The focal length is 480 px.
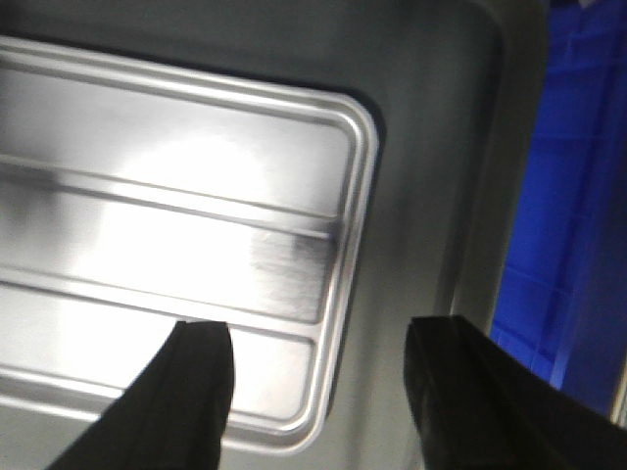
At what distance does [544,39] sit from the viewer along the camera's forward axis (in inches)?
6.49

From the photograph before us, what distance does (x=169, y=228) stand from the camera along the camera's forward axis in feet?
0.629

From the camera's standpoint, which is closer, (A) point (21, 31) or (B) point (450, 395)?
(B) point (450, 395)

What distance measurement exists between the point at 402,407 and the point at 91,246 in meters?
0.140

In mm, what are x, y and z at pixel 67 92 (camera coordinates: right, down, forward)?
(-93, -48, 185)

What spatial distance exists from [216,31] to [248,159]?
4.8 cm

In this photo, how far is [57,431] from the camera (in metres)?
0.199

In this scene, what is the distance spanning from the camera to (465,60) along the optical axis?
0.180m

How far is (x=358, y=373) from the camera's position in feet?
0.644

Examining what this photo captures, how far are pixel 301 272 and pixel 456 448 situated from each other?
12.3cm

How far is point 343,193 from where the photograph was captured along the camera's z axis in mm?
186

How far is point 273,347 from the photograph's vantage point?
197 millimetres

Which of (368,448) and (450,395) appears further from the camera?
(368,448)

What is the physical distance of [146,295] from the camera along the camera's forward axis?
19.6cm

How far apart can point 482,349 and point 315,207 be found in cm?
10.5

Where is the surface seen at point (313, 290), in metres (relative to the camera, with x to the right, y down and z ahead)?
(0.000, 0.028, 0.193)

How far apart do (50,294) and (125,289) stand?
3.1cm

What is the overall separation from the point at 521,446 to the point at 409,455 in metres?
0.145

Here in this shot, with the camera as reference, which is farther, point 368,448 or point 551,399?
point 368,448

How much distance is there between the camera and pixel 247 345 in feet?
0.647

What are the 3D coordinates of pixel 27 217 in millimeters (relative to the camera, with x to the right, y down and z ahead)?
(-112, 0, 193)
